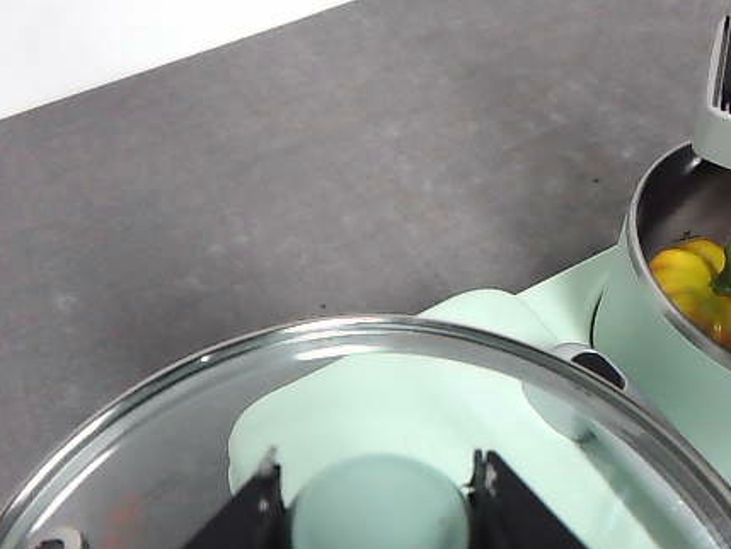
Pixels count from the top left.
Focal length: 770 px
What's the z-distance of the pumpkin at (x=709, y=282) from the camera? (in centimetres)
~34.9 cm
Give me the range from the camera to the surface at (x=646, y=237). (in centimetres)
~35.9 cm
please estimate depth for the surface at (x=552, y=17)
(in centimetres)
~68.6 cm
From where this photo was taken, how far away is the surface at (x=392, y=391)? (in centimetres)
~19.0 cm
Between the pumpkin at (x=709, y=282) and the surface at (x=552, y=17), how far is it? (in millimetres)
~408 mm
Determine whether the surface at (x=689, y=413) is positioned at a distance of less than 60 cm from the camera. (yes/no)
Yes
